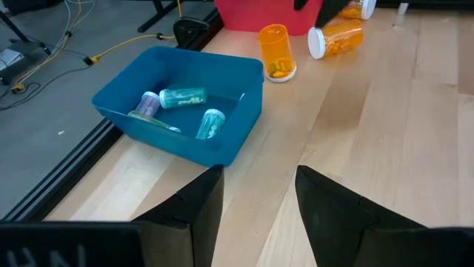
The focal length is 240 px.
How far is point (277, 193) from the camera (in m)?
0.244
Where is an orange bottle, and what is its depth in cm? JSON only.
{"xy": [274, 40], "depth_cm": 32.2}
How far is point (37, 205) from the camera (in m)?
0.271
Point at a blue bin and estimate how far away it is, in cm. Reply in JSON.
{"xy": [167, 67], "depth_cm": 36.1}
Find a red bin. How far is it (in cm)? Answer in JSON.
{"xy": [247, 15], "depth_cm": 42.9}
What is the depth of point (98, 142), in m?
0.320
